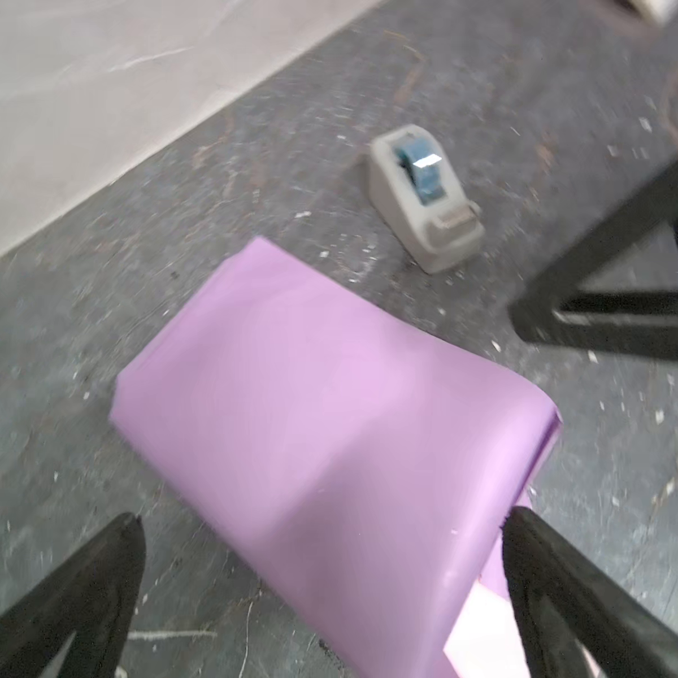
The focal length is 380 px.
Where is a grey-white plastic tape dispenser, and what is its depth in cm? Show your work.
Location: (420, 201)
Endpoints: (382, 135), (460, 261)
Size in pixels = sqrt((460 - 382)^2 + (261 - 135)^2) = 148 px
Actual size: about 12.2 cm
Depth = focal length * actual size / size in pixels = 380 * 12.2 / 148 = 31.3 cm
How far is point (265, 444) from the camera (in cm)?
18.7
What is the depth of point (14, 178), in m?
0.40
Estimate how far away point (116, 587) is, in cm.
8.6
